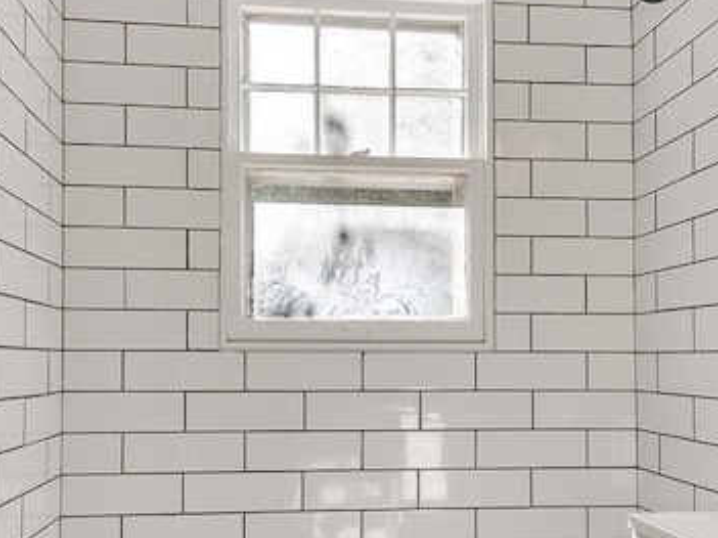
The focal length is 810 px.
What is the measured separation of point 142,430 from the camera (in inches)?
82.3

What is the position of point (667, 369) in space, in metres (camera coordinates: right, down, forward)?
(0.79, 0.26, 2.02)

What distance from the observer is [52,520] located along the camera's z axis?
197cm

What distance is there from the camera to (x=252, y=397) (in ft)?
6.96

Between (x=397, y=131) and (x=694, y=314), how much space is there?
0.94 meters

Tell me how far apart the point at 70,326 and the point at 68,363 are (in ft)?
0.31

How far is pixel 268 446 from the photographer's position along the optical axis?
2.11 m

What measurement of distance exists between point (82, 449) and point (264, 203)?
0.80 m

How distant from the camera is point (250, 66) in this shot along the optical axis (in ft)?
7.58

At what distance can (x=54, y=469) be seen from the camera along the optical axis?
1993 millimetres

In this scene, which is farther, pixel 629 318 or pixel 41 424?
pixel 629 318

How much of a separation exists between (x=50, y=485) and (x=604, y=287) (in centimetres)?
153

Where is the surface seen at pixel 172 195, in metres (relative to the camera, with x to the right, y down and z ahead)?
(-0.48, -0.19, 2.16)

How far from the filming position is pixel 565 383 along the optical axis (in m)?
2.19

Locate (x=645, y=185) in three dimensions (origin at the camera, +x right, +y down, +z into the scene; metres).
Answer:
(0.78, -0.23, 2.20)

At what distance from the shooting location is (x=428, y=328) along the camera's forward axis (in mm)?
2185

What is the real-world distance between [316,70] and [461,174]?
50cm

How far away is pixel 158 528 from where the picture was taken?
2.07m

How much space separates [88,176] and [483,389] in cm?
117
